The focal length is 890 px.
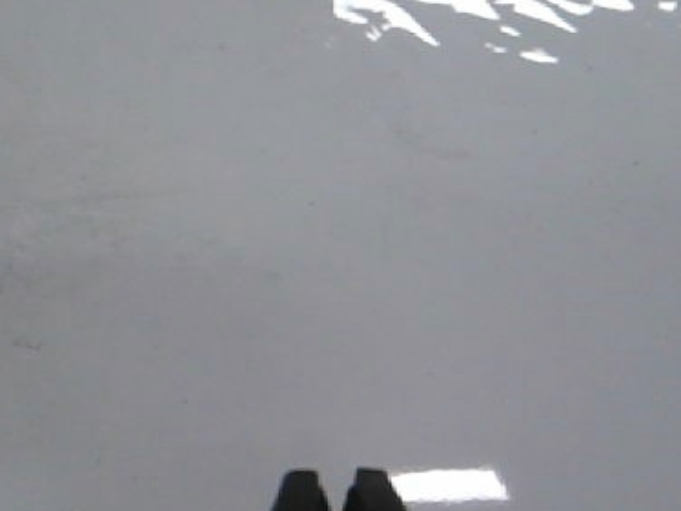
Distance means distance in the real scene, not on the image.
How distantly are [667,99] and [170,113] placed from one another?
113 mm

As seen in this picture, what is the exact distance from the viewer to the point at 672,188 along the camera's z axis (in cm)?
20.2

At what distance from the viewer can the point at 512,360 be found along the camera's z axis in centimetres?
19.6

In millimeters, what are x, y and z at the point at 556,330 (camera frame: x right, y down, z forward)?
(47, 16, 197)

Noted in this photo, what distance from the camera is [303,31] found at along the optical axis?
0.209m

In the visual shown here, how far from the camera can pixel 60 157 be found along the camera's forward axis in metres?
0.205

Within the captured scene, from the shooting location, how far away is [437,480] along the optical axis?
0.623 feet

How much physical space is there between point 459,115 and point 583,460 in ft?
0.265

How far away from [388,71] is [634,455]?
0.101m

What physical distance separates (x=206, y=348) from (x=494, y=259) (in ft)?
0.219

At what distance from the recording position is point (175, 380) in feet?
0.643

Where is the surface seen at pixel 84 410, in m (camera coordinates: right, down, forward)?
(-0.056, 0.034, 0.195)

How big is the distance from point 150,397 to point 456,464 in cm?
6.8

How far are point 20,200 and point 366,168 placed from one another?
0.079m

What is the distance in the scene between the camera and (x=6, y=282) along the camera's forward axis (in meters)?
0.200

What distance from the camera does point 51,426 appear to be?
19.5cm

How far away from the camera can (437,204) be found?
202 mm

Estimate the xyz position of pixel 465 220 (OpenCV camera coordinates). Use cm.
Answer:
(2.8, -0.8, 20.1)
